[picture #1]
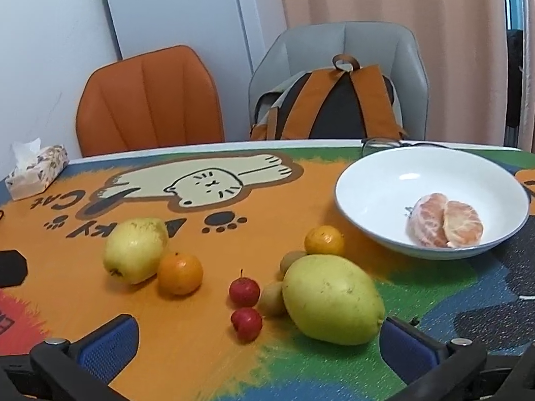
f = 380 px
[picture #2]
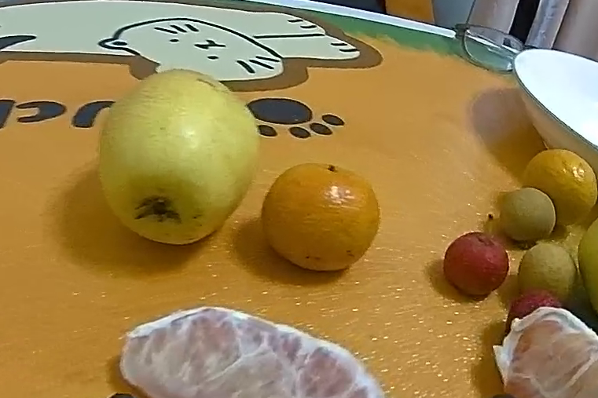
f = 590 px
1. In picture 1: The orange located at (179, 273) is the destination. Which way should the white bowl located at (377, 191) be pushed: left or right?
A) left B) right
A)
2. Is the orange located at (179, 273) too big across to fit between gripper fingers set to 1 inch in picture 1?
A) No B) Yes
B)
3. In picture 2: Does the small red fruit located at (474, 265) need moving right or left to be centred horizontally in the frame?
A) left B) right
A)
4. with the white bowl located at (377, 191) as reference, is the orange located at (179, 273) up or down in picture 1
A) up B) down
B)
